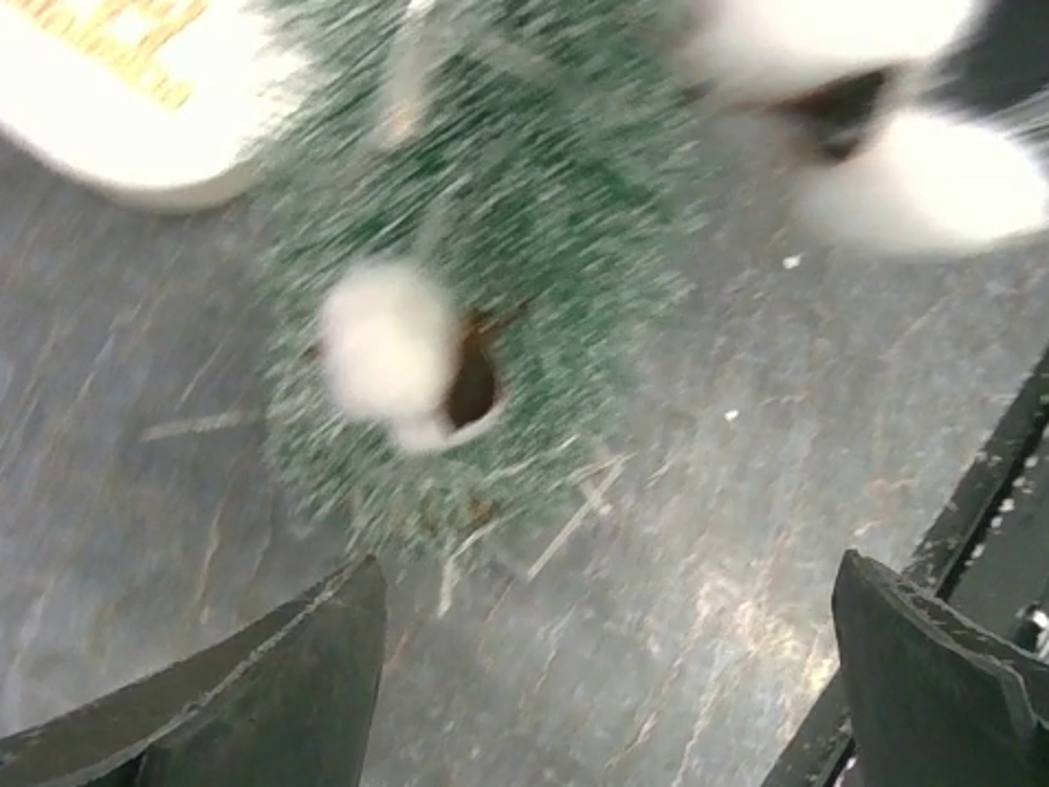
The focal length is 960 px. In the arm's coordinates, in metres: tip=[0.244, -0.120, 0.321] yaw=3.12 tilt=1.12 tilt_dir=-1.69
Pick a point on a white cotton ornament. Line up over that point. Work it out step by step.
White cotton ornament: at (390, 326)
Spot straight below the gripper: (480, 648)
Gap right in the image: about -0.037 m
Gap up in the image: about 0.056 m
Image right, in the arm's axes = (cos(yaw), sin(yaw)) = (cos(3.12), sin(3.12)) = (-1.000, 0.022)
Image up, in the arm's axes = (-sin(yaw), cos(yaw)) = (-0.022, -1.000)
Move = gap right * image right + gap up * image up = -0.037 * (-1.000, 0.022) + 0.056 * (-0.022, -1.000) = (0.036, -0.057) m
Goal = tip + move = (0.244, -0.120) + (0.036, -0.057) = (0.280, -0.177) m
Distance to move = sqrt(0.036^2 + (-0.057)^2) = 0.067 m
Lined up before the move (within 0.02 m)? 0.067 >= 0.02, so no
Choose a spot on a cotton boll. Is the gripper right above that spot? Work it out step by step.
Cotton boll: at (940, 192)
Spot straight below the gripper: (480, 648)
Gap right in the image: about 0.034 m
Gap up in the image: about 0.045 m
Image right, in the arm's axes = (cos(yaw), sin(yaw)) = (cos(3.12), sin(3.12)) = (-1.000, 0.022)
Image up, in the arm's axes = (-sin(yaw), cos(yaw)) = (-0.022, -1.000)
Move = gap right * image right + gap up * image up = 0.034 * (-1.000, 0.022) + 0.045 * (-0.022, -1.000) = (-0.035, -0.044) m
Goal = tip + move = (0.244, -0.120) + (-0.035, -0.044) = (0.209, -0.164) m
Distance to move = sqrt((-0.035)^2 + (-0.044)^2) = 0.056 m
Lined up (within 0.02 m)? 0.056 >= 0.02, so no
